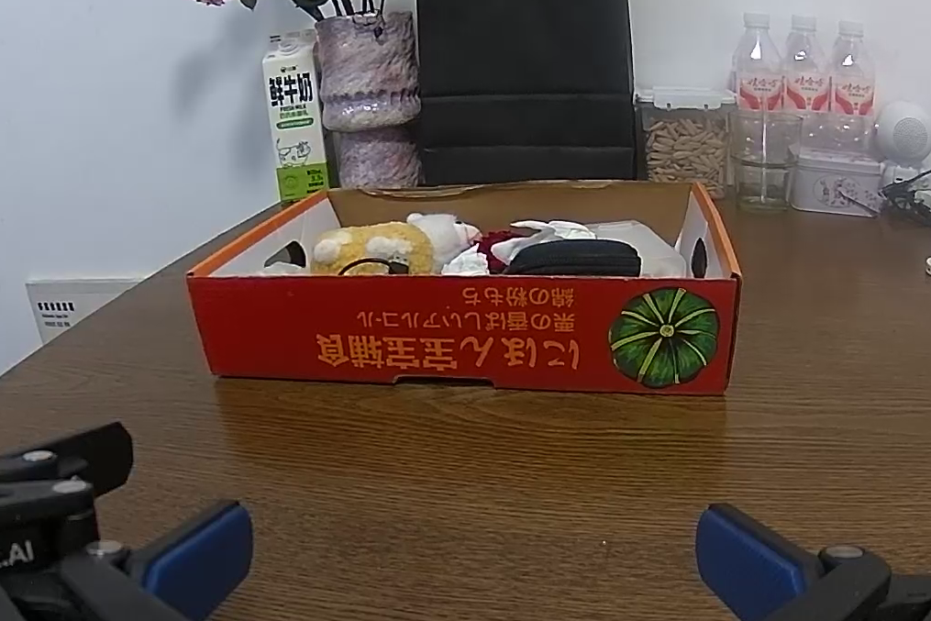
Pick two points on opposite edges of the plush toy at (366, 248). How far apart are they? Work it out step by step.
True size ~ 9.4 cm
Opposite edges: (312, 249), (433, 247)
Size in the image = sqrt((433 - 312)**2 + (249 - 247)**2) = 121 px
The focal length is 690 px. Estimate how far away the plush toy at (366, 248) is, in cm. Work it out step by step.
Depth = focal length * true size / size in the image = 690 * 9.4 / 121 = 53.6 cm
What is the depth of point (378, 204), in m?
0.595
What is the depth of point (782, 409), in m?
0.352
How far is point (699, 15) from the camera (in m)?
0.761
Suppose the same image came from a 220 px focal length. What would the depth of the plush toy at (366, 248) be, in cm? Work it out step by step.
Depth = focal length * true size / size in the image = 220 * 9.4 / 121 = 17.1 cm
